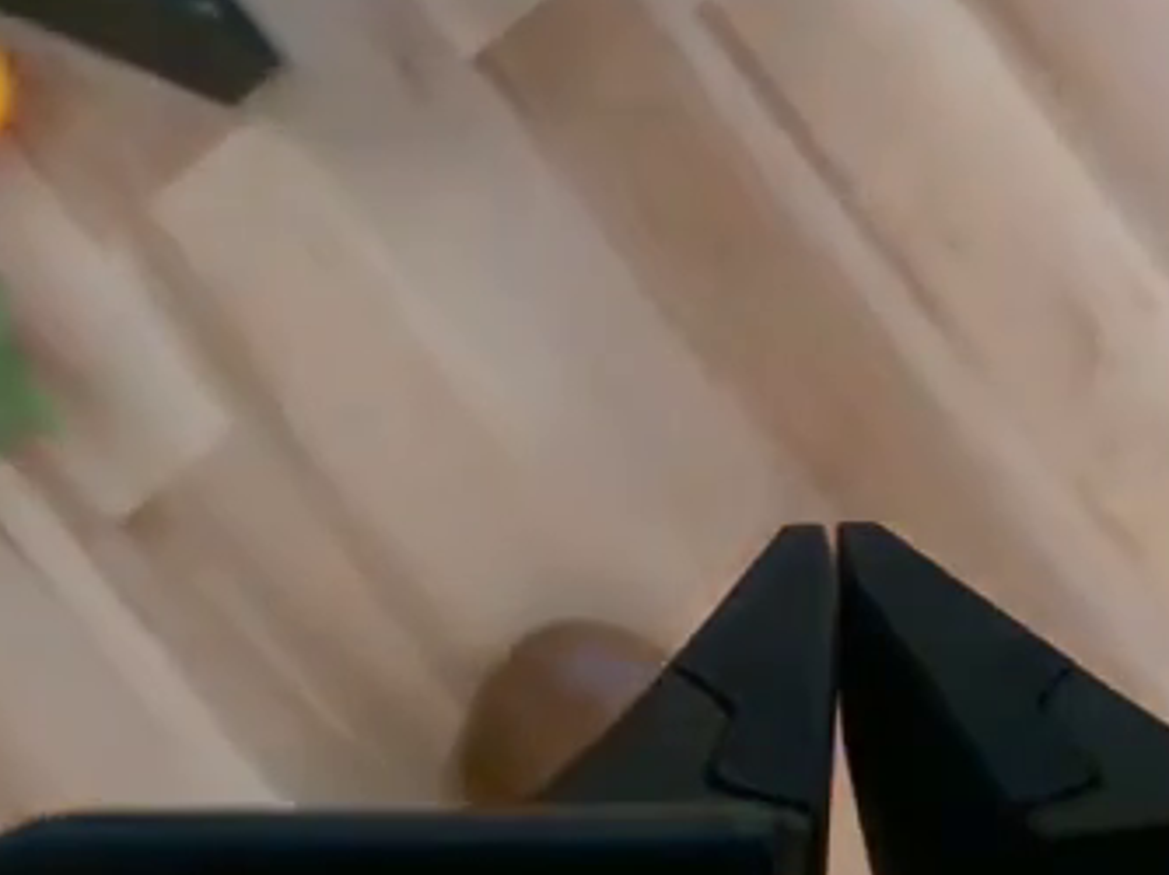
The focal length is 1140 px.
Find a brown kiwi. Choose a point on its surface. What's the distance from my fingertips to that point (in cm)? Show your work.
Where the fingertips would meet: pixel (850, 565), depth: about 10.9 cm
Brown kiwi: pixel (561, 708), depth: about 22.4 cm
Forward = object depth - fingertip depth = 22.4 - 10.9 = 11.5 cm
Right of the fingertips: about -4.5 cm
Down from the fingertips: about 4.8 cm
Total distance = sqrt(forward^2 + right^2 + down^2) = sqrt(11.5^2 + (-4.5)^2 + 4.8^2) = 13.2 cm
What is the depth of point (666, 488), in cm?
24.7
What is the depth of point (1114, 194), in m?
0.25
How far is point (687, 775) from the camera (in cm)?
6.1
